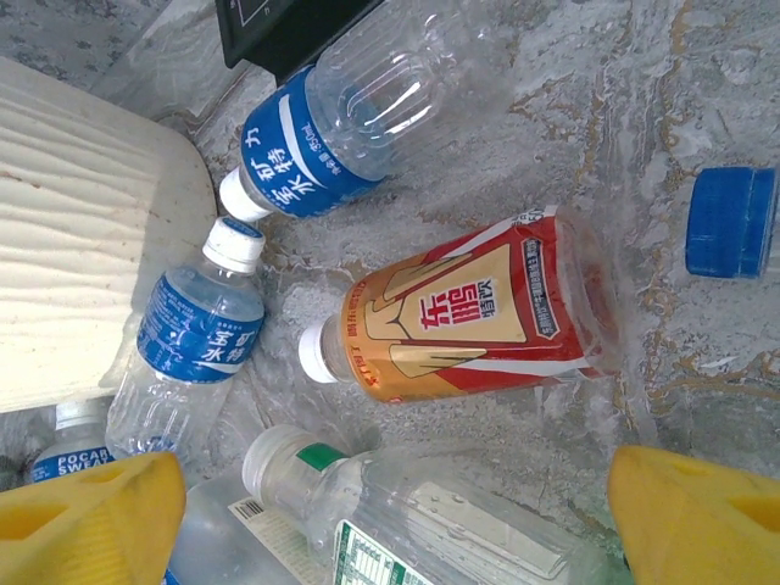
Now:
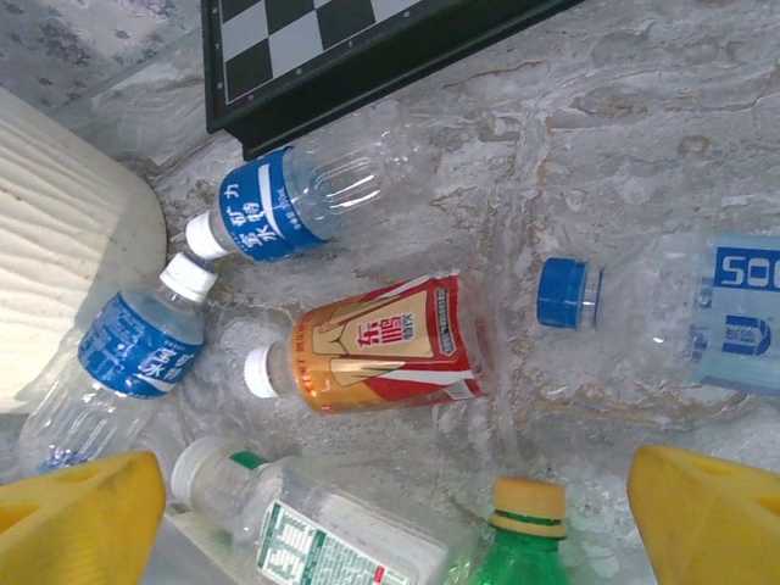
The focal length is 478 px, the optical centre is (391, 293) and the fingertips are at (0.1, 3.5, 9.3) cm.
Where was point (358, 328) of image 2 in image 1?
[421, 303]
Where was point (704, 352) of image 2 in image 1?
out of view
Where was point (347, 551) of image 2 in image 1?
out of view
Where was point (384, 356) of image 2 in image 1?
[458, 341]
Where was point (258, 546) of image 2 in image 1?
[333, 568]
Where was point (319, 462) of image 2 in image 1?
[402, 451]
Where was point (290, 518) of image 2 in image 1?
[362, 544]
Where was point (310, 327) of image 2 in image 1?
[362, 303]
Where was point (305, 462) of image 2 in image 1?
[377, 466]
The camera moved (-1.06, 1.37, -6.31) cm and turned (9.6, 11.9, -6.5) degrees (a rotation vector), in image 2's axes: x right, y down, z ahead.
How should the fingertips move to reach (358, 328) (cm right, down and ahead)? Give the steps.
In image 1: (421, 303)
Lens distortion: small
With the camera's turn undone = (421, 303) rotated by (-9.6, -11.9, 6.5) degrees = (315, 382)
Disparity in y = 382 − 328 = 54 px
Pixels from centre = 382 − 293 = 89 px
Depth = (focal length × move down − pixels from centre × move ahead) / disparity = (478 × 1.37 − 89 × (-6.31)) / 54 = (654.86 − (-561.59)) / 54 = 1216.45 / 54 = 22.5 cm
Right of the camera = (x − centre x) × depth / focal length = (358 − 391) × 22.5 / 478 = -1.6 cm
Down from the camera = (y − centre y) × depth / focal length = (328 − 293) × 22.5 / 478 = 1.6 cm
From the fingertips = (right, down, depth) − fingertips = (-1.6, 1.6, 22.5) − (0.1, 3.5, 9.3) = (-1.7, -1.9, 13.2) cm
If I closed now, would that point be between the fingertips? no
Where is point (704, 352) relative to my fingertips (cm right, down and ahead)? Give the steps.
In image 1: out of view, so can't triangulate
Depth ≈ 17.4 cm
Right of the camera ≈ 11.6 cm
Down from the camera ≈ 2.2 cm
From the fingertips = (right, down, depth) − fingertips = (11.6, 2.2, 17.4) − (0.1, 3.5, 9.3) = (11.5, -1.3, 8.1) cm
If I closed now, would that point be between the fingertips? no
